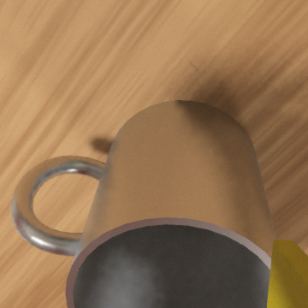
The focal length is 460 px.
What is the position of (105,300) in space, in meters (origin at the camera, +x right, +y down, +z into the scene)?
(-0.022, 0.068, 0.214)

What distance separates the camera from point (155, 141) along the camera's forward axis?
0.213m

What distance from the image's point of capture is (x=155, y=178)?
0.183 meters

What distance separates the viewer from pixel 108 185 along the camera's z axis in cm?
20.1

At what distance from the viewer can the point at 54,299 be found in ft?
1.095

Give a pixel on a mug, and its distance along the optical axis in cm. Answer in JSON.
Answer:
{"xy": [162, 186], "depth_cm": 17.7}

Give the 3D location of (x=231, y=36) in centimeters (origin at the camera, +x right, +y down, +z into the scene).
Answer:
(3.8, -5.9, 23.4)

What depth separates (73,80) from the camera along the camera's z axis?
0.251 m

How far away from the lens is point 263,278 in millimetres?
209

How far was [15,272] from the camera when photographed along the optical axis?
324 millimetres

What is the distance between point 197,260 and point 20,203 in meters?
0.109

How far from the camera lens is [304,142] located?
259 millimetres
